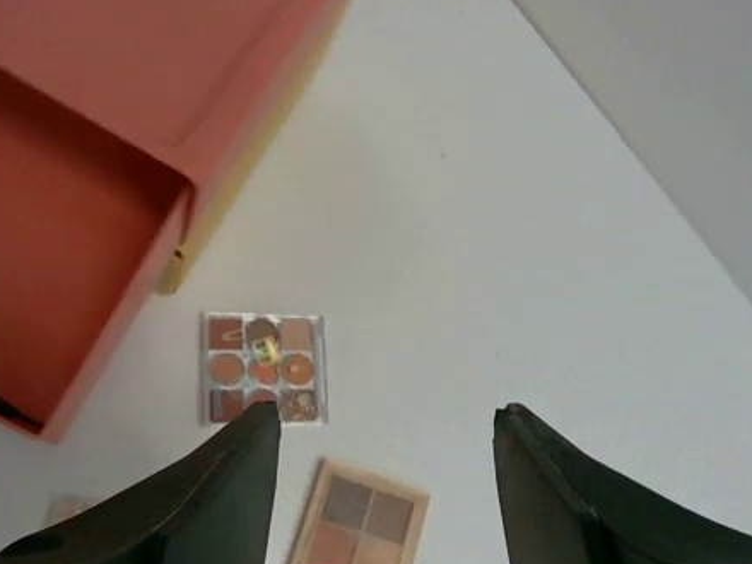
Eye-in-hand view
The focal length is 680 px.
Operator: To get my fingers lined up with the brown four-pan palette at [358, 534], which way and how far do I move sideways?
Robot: 2.0cm to the left
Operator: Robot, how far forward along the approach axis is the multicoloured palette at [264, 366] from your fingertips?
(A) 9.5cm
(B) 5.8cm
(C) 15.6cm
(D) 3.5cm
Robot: C
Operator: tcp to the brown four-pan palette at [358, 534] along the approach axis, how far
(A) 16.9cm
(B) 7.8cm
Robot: B
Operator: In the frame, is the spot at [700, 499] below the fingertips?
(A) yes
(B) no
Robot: A
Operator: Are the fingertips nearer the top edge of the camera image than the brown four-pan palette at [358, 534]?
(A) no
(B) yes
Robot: B
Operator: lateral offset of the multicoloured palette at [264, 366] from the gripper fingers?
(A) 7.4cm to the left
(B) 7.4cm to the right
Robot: A
